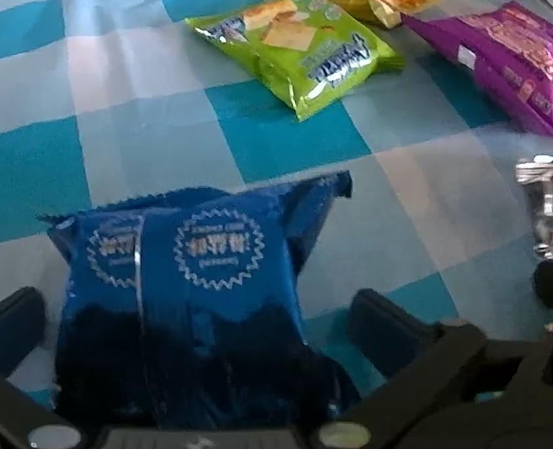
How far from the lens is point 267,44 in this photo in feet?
0.688

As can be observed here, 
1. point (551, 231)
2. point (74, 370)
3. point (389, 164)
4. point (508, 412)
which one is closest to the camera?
point (508, 412)

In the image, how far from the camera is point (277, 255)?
102 millimetres

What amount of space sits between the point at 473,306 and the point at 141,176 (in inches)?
5.21

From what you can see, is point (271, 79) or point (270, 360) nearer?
point (270, 360)

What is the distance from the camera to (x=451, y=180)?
0.198 meters

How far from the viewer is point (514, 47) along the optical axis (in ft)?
0.668

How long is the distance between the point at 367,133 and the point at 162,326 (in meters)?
0.136

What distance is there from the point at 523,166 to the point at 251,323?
136mm

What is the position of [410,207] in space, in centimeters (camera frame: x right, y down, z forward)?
(5.2, -0.6, 18.7)

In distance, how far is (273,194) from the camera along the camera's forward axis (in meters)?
0.110

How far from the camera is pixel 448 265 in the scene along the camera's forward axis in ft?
0.580

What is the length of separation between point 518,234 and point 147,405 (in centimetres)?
16.0

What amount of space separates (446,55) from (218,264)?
6.77 inches

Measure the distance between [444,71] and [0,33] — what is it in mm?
236

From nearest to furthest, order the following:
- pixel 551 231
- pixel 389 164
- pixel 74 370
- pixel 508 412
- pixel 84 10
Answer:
1. pixel 508 412
2. pixel 74 370
3. pixel 551 231
4. pixel 389 164
5. pixel 84 10

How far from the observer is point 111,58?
0.697ft

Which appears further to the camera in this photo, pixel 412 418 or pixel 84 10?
pixel 84 10

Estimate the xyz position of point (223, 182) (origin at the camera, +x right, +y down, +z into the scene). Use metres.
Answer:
(-0.019, -0.015, 0.181)

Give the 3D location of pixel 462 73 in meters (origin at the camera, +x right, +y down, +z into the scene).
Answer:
(0.099, -0.076, 0.238)

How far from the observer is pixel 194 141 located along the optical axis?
0.190 meters

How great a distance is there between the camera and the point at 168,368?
9.7 centimetres

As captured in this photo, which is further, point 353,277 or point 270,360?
point 353,277
